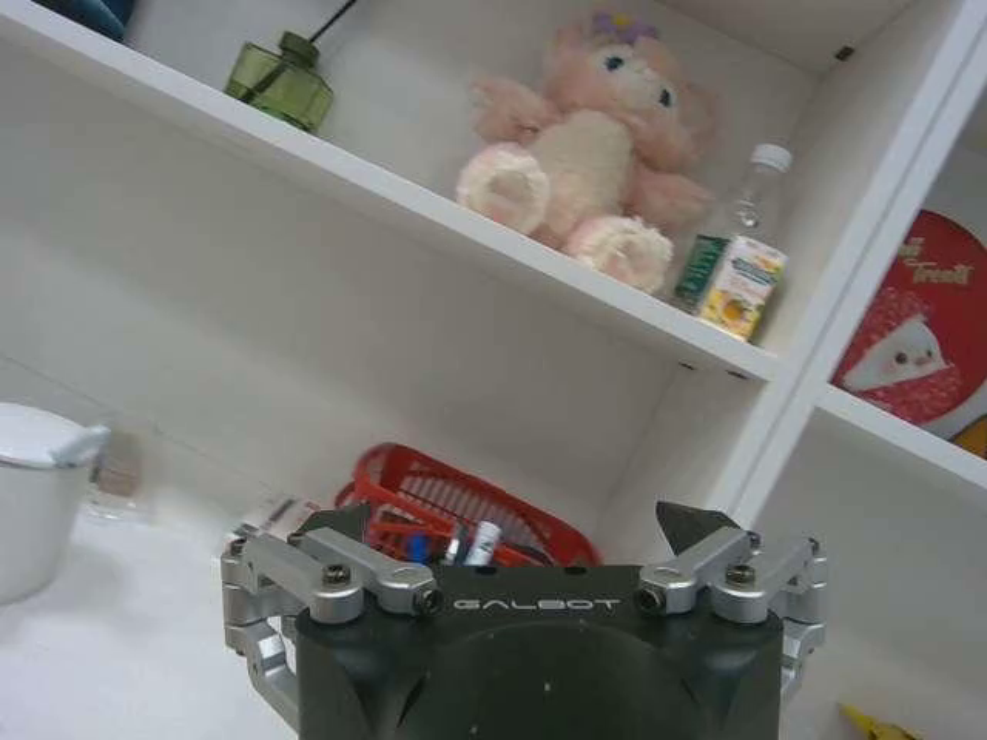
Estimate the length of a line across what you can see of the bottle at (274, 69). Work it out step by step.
Real size ≈ 10.0 cm
Endpoints: (240, 53), (331, 97)
Apparent size = √((331 - 240)² + (97 - 53)²) = 101 px
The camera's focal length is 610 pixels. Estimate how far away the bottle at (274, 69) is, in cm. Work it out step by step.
Distance from the camera = focal length · real size / apparent size = 610 · 10.0 / 101 = 60.4 cm
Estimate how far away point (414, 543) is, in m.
0.412
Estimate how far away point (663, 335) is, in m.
0.459
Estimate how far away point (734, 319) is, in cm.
46.5
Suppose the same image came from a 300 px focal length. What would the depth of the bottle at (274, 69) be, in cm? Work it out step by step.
Distance from the camera = focal length · real size / apparent size = 300 · 10.0 / 101 = 29.7 cm
